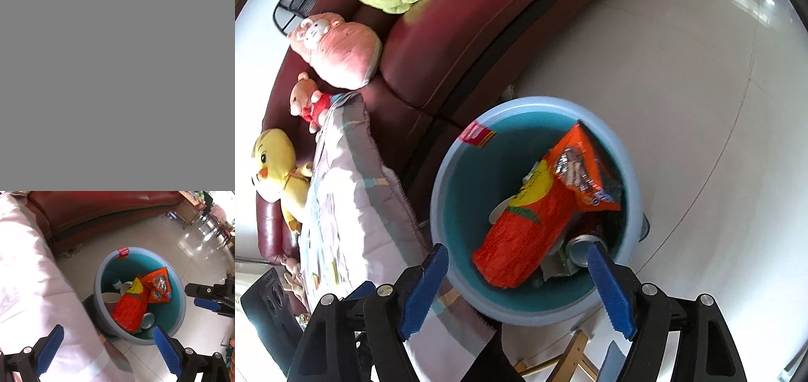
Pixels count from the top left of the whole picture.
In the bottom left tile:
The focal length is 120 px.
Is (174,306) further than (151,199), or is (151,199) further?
(151,199)

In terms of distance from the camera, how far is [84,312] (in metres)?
0.158

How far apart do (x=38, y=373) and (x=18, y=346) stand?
79 mm

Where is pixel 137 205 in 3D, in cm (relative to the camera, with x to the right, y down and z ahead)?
(14.0, -53.5, 63.1)

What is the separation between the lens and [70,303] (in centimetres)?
14.4

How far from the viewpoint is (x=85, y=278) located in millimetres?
678

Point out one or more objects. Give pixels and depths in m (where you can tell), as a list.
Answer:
- paper cup [110, 298]: 0.334 m
- smaller orange snack wrapper [159, 287]: 0.297 m
- large red-orange snack bag [130, 310]: 0.254 m
- blue round bin [100, 277]: 0.225 m
- dark red sofa [101, 202]: 0.457 m
- pale pink quilt [6, 285]

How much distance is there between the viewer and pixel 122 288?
343mm

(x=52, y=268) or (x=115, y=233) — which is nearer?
(x=52, y=268)

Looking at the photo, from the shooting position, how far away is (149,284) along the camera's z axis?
0.319 metres

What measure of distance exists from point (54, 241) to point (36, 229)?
329 mm

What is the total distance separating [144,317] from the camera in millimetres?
320

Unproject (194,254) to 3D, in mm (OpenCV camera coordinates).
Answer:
(1003, -431, 1249)

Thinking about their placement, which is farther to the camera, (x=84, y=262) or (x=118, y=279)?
(x=84, y=262)

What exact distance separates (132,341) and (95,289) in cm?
11.5

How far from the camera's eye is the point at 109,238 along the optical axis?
0.870 metres

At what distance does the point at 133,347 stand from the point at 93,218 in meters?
0.720

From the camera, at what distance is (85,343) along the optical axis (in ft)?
0.391
